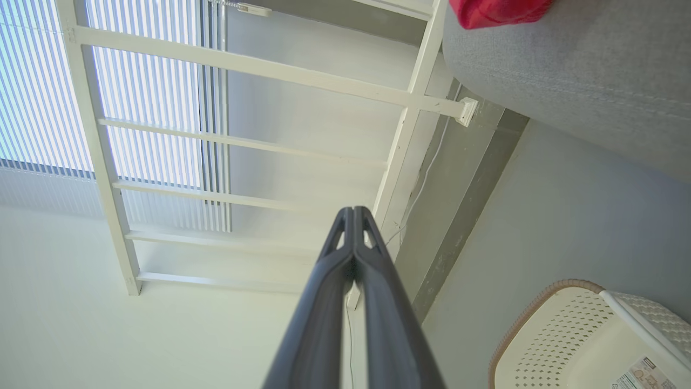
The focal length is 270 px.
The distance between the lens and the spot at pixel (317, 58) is 84.1 cm.
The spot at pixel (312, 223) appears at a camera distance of 114.0 cm.
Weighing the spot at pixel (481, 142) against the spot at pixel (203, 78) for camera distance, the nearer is the spot at pixel (481, 142).
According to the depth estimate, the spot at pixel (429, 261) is 82.4 cm from the camera.
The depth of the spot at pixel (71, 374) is 81.2 cm.
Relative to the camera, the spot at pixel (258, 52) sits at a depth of 81.6 cm.
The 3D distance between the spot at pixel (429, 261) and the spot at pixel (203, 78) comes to 87.9 cm.
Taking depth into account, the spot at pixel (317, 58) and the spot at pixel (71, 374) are 133.6 cm apart.
